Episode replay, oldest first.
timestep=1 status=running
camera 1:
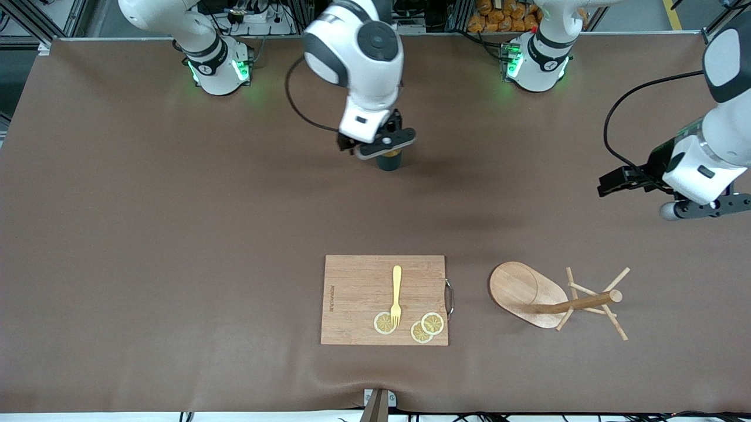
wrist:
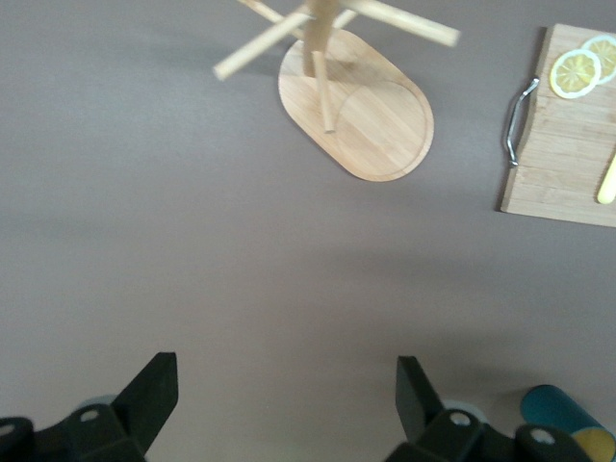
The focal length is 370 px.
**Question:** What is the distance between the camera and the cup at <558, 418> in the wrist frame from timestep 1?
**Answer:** Depth: 21.0 inches.

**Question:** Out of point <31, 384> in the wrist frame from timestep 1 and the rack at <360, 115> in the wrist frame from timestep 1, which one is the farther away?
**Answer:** The farther one is point <31, 384> in the wrist frame from timestep 1.

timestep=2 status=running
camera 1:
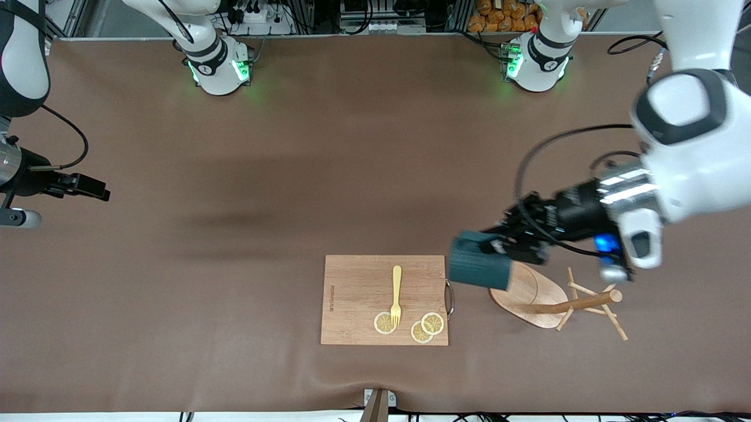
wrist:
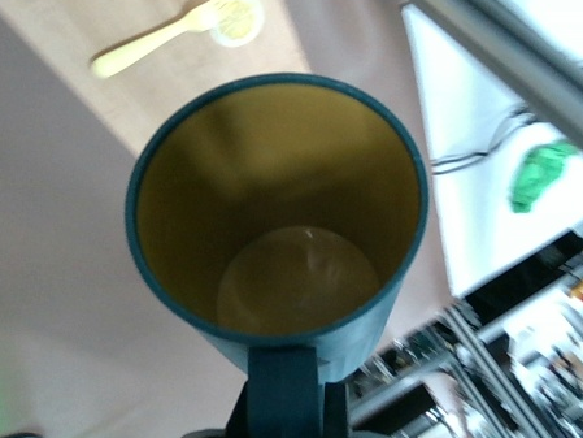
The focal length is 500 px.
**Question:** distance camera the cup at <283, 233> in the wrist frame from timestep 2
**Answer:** Maybe 8.4 inches.

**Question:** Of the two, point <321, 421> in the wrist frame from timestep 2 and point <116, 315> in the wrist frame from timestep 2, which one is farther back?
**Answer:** I think point <116, 315> in the wrist frame from timestep 2.

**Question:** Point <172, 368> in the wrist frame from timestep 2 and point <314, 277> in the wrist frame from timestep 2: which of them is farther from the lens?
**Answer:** Point <172, 368> in the wrist frame from timestep 2 is further away.

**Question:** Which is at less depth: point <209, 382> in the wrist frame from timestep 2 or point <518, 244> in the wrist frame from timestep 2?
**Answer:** Point <209, 382> in the wrist frame from timestep 2 is nearer.

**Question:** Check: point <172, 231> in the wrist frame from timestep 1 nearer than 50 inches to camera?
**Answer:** Yes.

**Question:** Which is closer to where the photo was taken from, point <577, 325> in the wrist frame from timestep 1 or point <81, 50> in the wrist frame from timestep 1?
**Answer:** Pretty sure it's point <81, 50> in the wrist frame from timestep 1.

